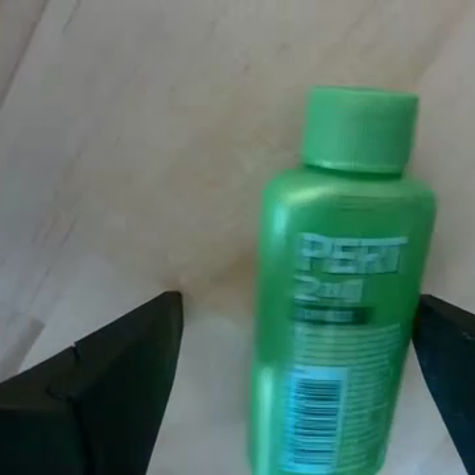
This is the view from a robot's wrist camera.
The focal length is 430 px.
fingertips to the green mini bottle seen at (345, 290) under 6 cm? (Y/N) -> Y
